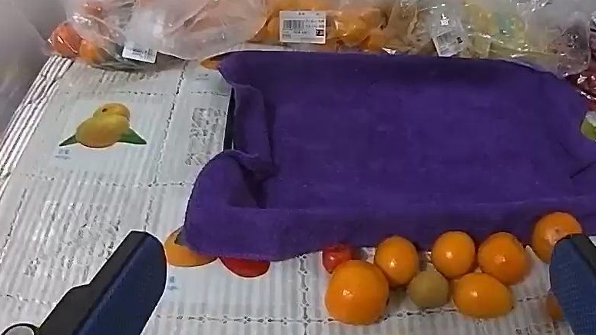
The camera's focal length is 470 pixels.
Name the wider object in real life: the large orange located at 355,296 or the purple towel located at 359,150. The purple towel
Destination is the purple towel located at 359,150. Moving the large orange located at 355,296 there: closer to the camera or farther from the camera? Farther
With the large orange located at 355,296 as the fixed target, is the purple towel located at 359,150 moved down or up in the image? Down
